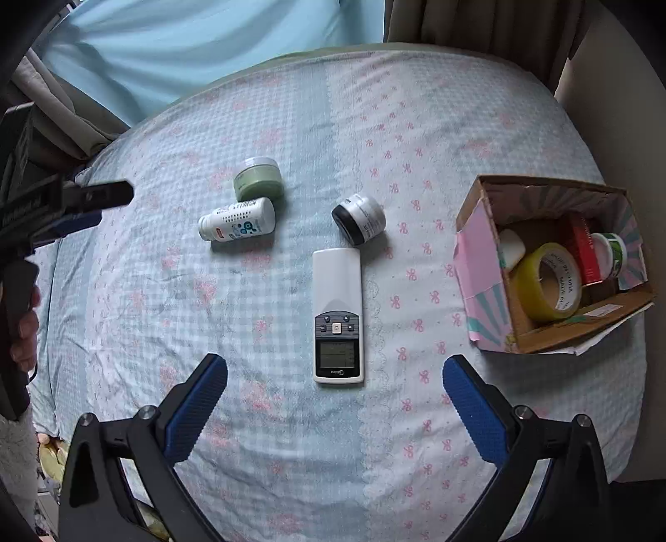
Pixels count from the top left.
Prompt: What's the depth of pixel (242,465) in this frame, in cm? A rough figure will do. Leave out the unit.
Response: 26

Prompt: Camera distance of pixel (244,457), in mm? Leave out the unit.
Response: 263

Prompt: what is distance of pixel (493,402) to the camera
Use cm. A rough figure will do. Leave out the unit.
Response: 7

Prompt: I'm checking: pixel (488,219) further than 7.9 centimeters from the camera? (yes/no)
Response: yes

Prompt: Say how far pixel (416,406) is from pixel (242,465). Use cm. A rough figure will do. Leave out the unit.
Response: 24

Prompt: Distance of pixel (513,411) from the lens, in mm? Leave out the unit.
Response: 62

